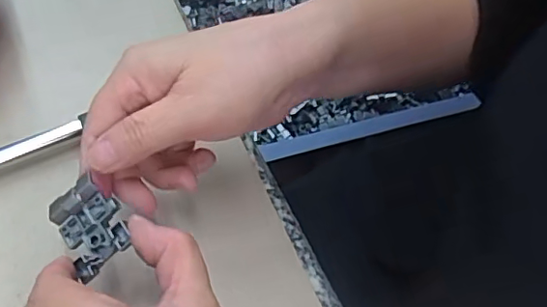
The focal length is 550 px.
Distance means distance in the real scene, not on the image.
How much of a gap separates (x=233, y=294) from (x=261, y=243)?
0.034 metres

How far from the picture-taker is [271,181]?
32.1cm

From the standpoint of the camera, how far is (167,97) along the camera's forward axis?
9.16 inches

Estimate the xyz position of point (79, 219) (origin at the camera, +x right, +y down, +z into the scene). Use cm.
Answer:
(-8.9, 3.1, 24.1)

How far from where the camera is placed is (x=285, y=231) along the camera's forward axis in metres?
0.302

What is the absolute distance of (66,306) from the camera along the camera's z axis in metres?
0.183

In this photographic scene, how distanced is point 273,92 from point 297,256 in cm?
9.6

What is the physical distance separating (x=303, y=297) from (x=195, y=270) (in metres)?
0.082

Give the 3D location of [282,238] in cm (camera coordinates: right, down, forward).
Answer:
(0.3, 4.6, 29.9)

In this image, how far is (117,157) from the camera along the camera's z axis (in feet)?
0.784

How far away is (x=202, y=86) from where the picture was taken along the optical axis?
0.756ft

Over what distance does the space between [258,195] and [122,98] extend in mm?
105

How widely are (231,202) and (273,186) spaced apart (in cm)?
2.8

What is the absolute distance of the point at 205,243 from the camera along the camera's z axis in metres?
0.285

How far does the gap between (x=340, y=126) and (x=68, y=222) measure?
17.9 cm

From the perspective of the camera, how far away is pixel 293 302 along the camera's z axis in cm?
27.7

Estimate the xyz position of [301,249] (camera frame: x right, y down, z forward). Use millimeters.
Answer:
(13, 51, 297)

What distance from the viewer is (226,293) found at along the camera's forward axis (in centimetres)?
27.2
